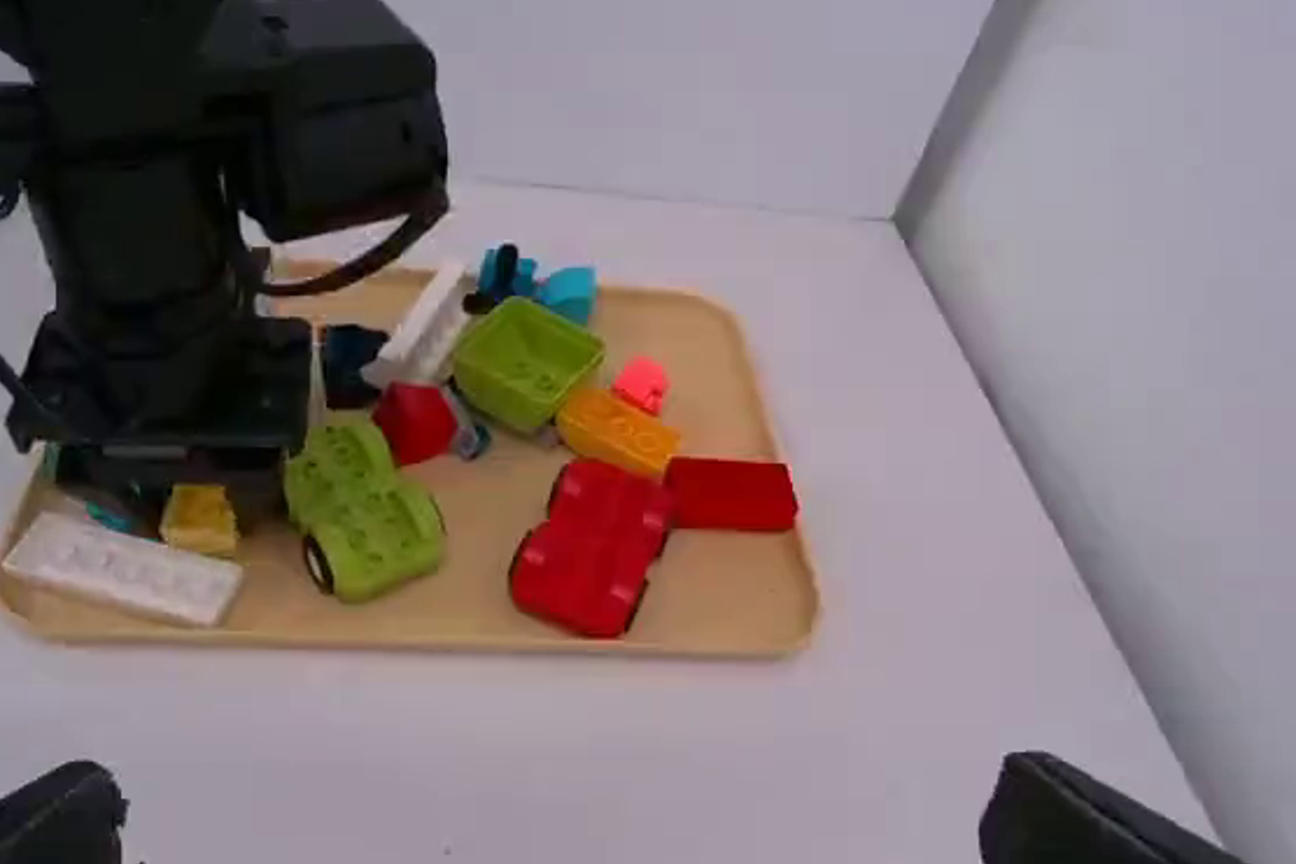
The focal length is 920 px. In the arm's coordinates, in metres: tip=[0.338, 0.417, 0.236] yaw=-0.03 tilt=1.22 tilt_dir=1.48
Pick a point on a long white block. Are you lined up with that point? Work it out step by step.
Long white block: pixel (124, 571)
Going straight down, the gripper lands: below the image
Error right in the image ≈ -0.150 m
Error up in the image ≈ 0.205 m
Image right, in the arm's axes = (cos(yaw), sin(yaw)) = (cos(-0.03), sin(-0.03)) = (1.000, -0.030)
Image up, in the arm's axes = (-sin(yaw), cos(yaw)) = (0.030, 1.000)
Move = error right × image right + error up × image up = -0.150 × (1.000, -0.030) + 0.205 × (0.030, 1.000) = (-0.144, 0.209) m
New position = tip + move = (0.338, 0.417) + (-0.144, 0.209) = (0.194, 0.626) m
Length of the move = √((-0.144)² + 0.209²) = 0.254 m
Lined up (within 0.02 m)? 0.254 ≥ 0.02, so no
